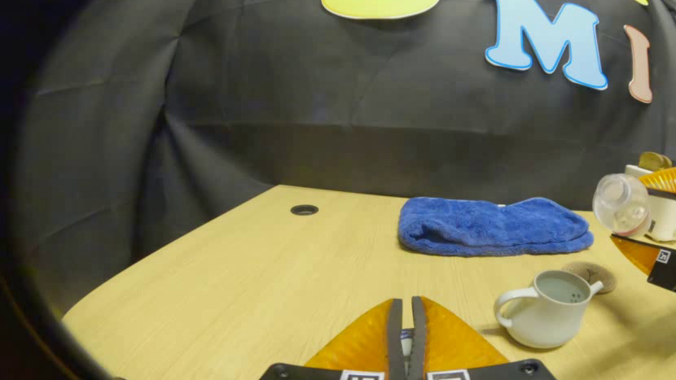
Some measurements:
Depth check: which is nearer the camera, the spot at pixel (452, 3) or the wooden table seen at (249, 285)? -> the wooden table seen at (249, 285)
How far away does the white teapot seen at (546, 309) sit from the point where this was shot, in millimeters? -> 153 mm
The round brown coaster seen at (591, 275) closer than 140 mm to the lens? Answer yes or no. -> no
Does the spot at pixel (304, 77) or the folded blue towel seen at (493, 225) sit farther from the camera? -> the spot at pixel (304, 77)
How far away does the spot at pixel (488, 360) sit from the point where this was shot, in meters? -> 0.066 m
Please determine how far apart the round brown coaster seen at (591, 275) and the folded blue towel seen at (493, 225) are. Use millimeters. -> 207 mm
